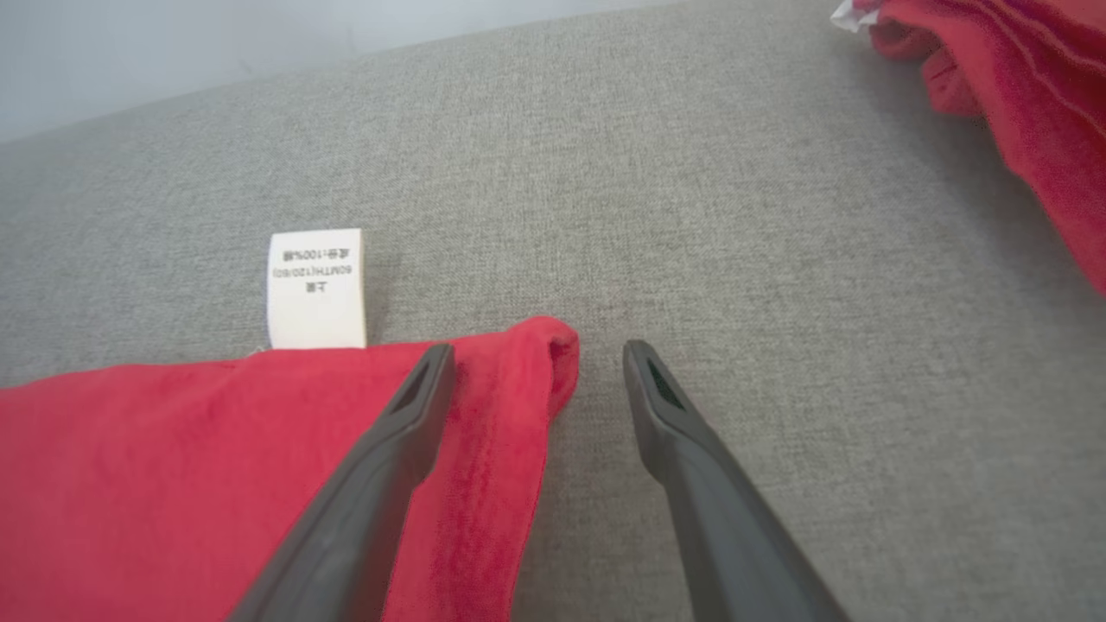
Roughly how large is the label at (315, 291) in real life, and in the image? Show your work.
True size ≈ 3.2 cm
Edges: (313, 232), (317, 347)
Size in the image = √((317 - 313)² + (347 - 232)²) = 115 px
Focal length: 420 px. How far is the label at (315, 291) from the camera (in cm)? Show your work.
Distance from the camera = focal length · true size / size in the image = 420 · 3.2 / 115 = 11.7 cm
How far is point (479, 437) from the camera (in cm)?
10.5
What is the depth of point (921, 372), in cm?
10.5
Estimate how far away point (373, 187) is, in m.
0.157
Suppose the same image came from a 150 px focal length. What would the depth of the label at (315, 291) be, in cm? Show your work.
Distance from the camera = focal length · true size / size in the image = 150 · 3.2 / 115 = 4.2 cm
